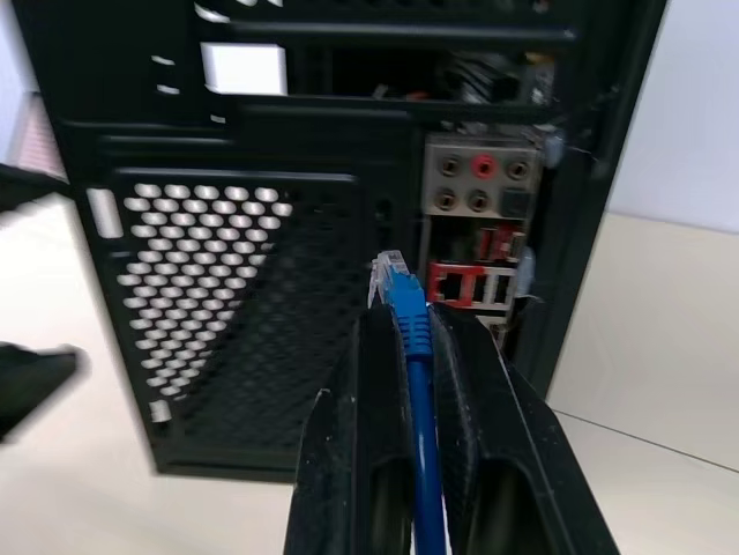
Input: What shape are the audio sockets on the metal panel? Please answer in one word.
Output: Round
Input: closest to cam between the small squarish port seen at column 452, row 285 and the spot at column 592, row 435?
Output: Looks like the small squarish port seen at column 452, row 285.
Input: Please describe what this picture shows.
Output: A gripper holds a blue network cable in front of the back of a black computer case standing on a pale surface.
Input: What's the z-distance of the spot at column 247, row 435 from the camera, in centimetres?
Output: Roughly 22 cm from the viewpoint.
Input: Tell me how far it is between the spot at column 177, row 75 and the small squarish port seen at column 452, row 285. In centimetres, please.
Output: About 12 cm apart.
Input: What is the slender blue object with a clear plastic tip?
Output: It is a network cable with a clear plug at its end.
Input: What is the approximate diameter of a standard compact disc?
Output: About 12 centimetres
